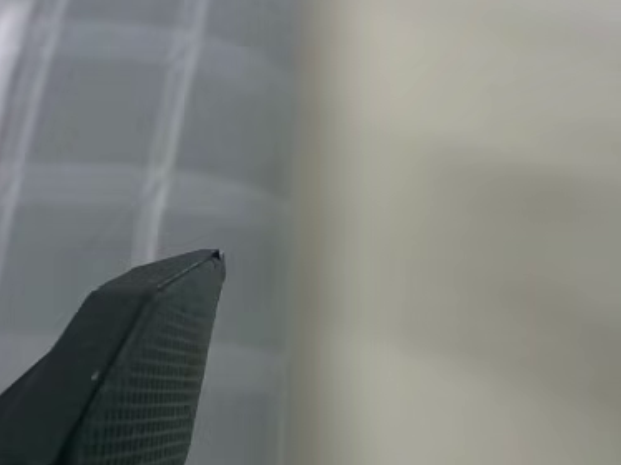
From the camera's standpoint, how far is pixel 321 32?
234 millimetres

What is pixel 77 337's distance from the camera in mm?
72

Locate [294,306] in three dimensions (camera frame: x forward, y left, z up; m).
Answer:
(0.185, 0.004, -0.021)

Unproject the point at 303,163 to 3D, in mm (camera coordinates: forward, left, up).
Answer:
(208, 2, 22)

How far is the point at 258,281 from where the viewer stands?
19.0cm

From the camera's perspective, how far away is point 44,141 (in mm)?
225

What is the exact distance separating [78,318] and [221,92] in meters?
0.16

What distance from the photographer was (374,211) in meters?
0.20

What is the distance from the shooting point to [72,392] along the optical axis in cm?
6.5

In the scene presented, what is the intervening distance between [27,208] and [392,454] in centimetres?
13.5

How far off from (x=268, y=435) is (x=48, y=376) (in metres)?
0.11

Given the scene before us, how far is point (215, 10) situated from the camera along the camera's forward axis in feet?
0.81

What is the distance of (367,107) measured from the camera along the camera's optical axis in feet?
0.71

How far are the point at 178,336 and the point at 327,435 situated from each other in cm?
9.1

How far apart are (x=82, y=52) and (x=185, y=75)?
4.0 cm

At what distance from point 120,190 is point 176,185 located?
1.8 centimetres

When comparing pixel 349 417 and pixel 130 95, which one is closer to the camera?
pixel 349 417

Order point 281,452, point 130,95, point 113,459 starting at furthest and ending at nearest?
point 130,95 > point 281,452 > point 113,459

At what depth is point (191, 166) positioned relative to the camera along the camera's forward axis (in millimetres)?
213

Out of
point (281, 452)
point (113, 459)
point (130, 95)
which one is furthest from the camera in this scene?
point (130, 95)

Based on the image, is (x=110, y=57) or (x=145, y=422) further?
(x=110, y=57)

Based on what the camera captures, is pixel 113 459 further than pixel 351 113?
No

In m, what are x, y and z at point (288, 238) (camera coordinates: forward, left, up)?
(0.196, 0.006, -0.002)
